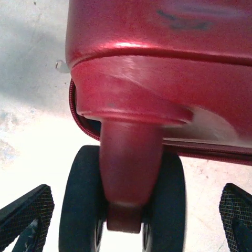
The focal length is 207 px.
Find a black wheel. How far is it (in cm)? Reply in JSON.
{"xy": [167, 202], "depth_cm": 7.4}
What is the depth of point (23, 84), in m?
0.305
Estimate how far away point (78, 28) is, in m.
0.065
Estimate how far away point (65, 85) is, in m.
0.304
